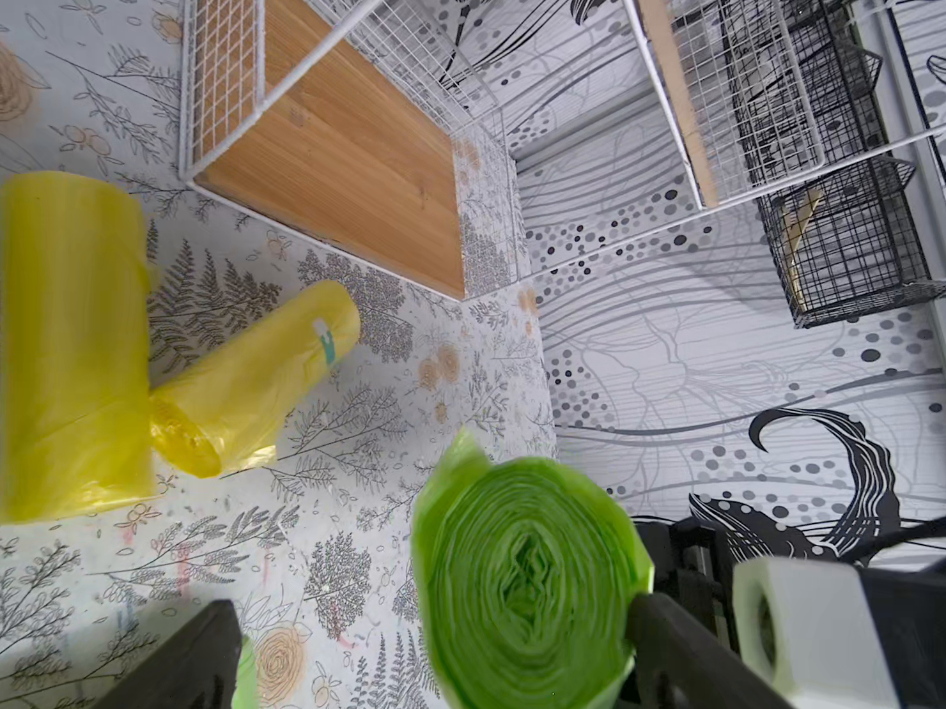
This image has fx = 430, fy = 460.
Which is nearer the right edge of the frame, the labelled yellow roll at (220, 409) or the green roll at (527, 550)? the green roll
To grab the labelled yellow roll at (220, 409), should the gripper head left or right in the camera's view? left
For a loop over y counting up from 0 in top-left-origin pixel coordinates, which is reached first, the green roll at (527, 550) or the labelled yellow roll at (220, 409)? the labelled yellow roll
